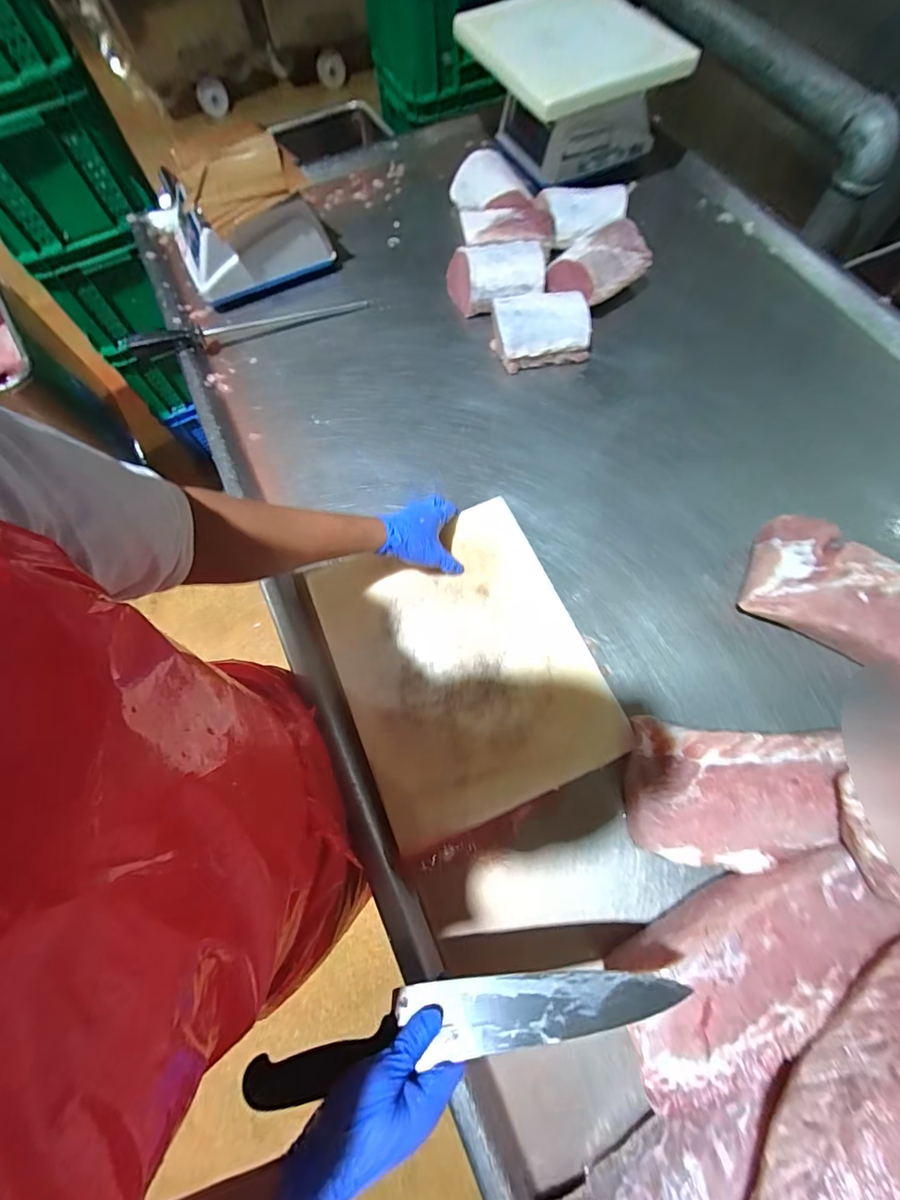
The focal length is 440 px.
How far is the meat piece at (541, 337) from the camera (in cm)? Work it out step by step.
Edges: (493, 332), (592, 332)
Actual size across the line of sight ~ 16.9 cm
Size in pixels = 592 - 493 = 99 px
Depth = focal length * actual size / size in pixels = 440 * 16.9 / 99 = 75.1 cm
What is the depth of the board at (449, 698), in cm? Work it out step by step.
Edges: (462, 510), (568, 784)
Actual size across the line of sight ~ 37.9 cm
Size in pixels = sqrt((568 - 462)**2 + (784 - 510)**2) = 294 px
Depth = focal length * actual size / size in pixels = 440 * 37.9 / 294 = 56.7 cm
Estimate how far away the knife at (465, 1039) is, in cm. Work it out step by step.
Edges: (242, 1094), (688, 986)
Actual size across the line of sight ~ 38.4 cm
Size in pixels = sqrt((688 - 242)**2 + (1094 - 986)**2) = 459 px
Depth = focal length * actual size / size in pixels = 440 * 38.4 / 459 = 36.8 cm
